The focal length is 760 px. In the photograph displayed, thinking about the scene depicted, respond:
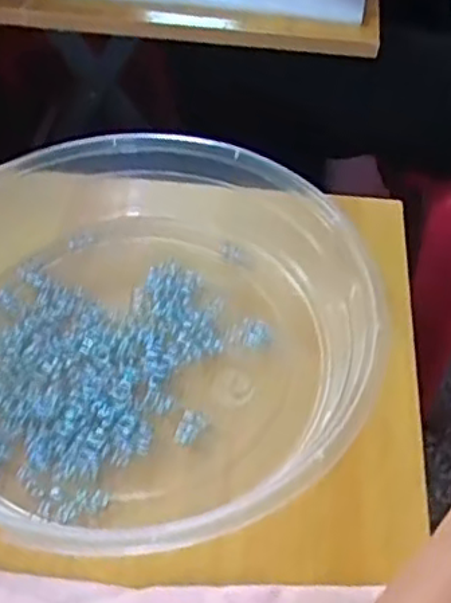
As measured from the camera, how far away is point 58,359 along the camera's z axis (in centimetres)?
33.1

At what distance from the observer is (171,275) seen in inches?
14.15

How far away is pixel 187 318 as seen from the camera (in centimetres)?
34.7

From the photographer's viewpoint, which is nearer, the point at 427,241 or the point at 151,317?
the point at 151,317

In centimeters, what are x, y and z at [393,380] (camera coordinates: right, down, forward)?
(7.3, 3.4, 33.4)

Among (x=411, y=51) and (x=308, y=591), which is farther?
(x=411, y=51)

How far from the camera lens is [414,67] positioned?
0.614 m

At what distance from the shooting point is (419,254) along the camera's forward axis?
799 millimetres

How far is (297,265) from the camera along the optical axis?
1.183ft

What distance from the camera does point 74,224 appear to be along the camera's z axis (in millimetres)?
383

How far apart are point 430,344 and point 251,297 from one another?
0.514 meters

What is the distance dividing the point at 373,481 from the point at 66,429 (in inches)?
4.89

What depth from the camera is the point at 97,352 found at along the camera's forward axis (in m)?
0.333

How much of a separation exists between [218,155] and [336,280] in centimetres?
9.1

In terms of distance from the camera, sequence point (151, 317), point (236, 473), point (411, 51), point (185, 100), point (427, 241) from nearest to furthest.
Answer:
point (236, 473) → point (151, 317) → point (411, 51) → point (185, 100) → point (427, 241)

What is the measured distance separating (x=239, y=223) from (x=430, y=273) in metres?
0.470

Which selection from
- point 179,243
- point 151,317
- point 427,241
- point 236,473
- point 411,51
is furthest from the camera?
point 427,241

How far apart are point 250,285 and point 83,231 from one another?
89 millimetres

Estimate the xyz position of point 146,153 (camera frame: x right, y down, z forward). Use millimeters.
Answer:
(-40, -75, 378)

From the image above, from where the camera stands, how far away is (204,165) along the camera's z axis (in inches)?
14.94

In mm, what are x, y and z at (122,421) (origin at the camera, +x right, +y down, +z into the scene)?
(-41, 47, 312)
